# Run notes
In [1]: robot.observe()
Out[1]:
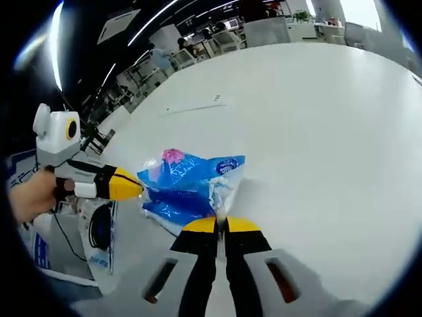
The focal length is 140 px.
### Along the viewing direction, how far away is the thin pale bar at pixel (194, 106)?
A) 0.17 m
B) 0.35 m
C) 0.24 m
B)

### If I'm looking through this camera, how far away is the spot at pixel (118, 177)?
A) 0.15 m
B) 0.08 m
A)

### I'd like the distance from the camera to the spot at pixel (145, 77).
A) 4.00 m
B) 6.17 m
A)

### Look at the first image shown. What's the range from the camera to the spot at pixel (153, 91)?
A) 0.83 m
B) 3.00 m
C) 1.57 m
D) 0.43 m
A)

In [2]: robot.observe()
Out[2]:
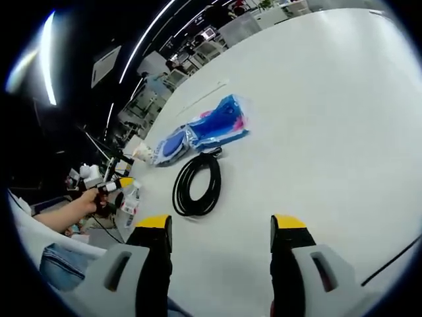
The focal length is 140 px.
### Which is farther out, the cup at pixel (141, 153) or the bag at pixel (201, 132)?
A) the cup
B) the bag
A)

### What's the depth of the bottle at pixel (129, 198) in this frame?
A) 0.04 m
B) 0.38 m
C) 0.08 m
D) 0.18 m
B)

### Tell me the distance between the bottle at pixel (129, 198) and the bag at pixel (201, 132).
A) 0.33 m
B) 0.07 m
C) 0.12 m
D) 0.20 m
A)

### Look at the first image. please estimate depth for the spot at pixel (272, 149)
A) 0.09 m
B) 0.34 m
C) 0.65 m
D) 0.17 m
D)

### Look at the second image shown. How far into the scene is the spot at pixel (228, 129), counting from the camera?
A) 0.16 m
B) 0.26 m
B)

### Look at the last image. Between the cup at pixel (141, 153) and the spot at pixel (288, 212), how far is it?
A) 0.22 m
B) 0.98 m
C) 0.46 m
C)

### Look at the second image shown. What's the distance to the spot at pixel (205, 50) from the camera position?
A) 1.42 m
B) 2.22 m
B)

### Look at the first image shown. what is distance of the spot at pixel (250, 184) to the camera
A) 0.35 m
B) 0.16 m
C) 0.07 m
B)

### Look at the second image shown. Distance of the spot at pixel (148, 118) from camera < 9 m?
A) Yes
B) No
A)

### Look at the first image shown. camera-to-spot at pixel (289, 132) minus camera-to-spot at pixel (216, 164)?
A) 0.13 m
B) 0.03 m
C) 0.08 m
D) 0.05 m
B)

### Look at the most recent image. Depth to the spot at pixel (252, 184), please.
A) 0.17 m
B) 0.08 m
A)

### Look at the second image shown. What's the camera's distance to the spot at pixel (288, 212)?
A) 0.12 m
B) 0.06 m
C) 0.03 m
A)

